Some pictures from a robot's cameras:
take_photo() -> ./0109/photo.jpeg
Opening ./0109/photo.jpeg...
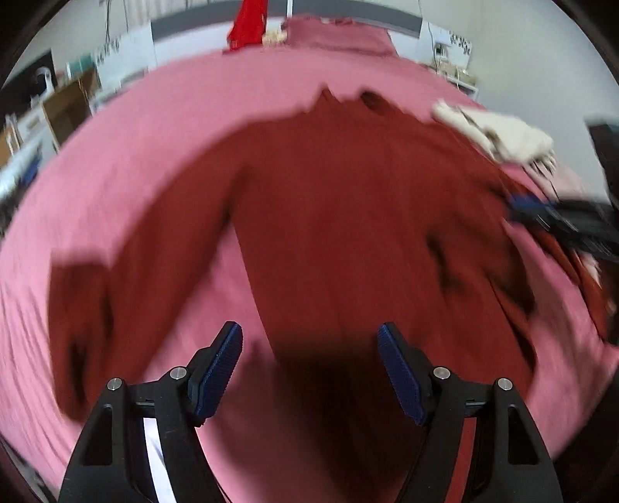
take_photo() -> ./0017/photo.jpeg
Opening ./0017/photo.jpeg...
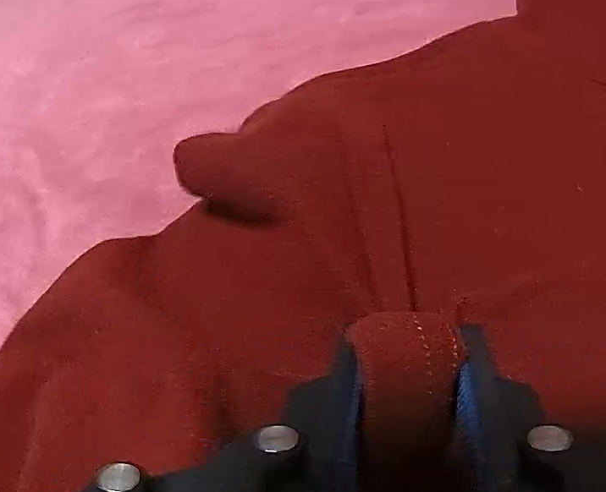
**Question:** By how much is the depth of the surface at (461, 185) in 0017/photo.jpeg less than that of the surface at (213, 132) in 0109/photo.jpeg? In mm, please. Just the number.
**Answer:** 141

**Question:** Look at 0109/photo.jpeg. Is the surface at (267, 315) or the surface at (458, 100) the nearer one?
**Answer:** surface at (267, 315)

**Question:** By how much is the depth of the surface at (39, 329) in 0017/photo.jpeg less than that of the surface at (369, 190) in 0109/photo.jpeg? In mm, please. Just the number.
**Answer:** 66

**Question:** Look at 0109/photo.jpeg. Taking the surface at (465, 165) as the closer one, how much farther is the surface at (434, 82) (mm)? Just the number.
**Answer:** 373

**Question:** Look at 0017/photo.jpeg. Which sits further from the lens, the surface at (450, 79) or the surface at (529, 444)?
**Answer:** surface at (450, 79)

